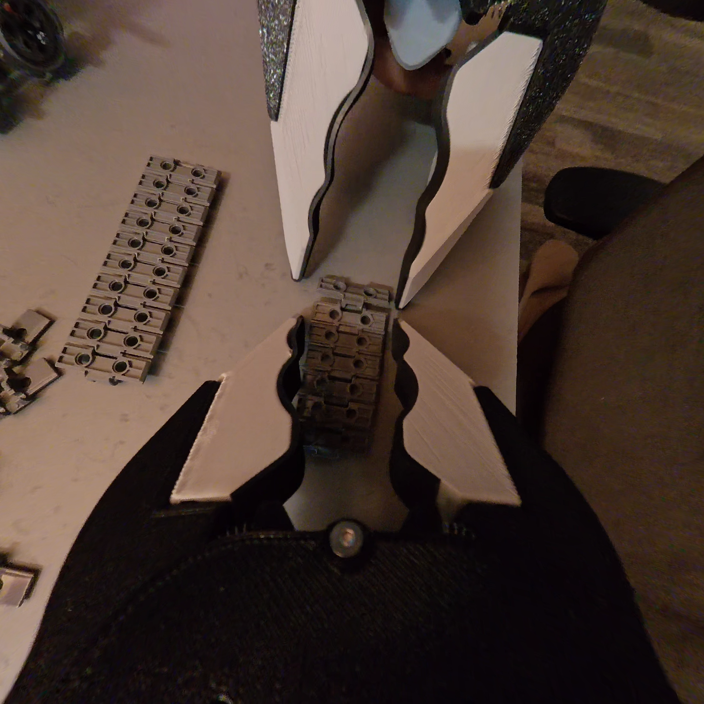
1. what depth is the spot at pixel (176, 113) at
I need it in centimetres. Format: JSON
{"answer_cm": 18}
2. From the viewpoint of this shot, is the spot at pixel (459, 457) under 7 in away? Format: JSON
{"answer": true}
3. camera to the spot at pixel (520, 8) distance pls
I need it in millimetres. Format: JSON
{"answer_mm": 87}
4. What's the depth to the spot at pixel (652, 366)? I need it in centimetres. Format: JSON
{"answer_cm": 14}
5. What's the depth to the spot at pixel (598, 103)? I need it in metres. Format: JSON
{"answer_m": 1.33}
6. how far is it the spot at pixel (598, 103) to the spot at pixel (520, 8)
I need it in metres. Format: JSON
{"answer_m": 1.92}
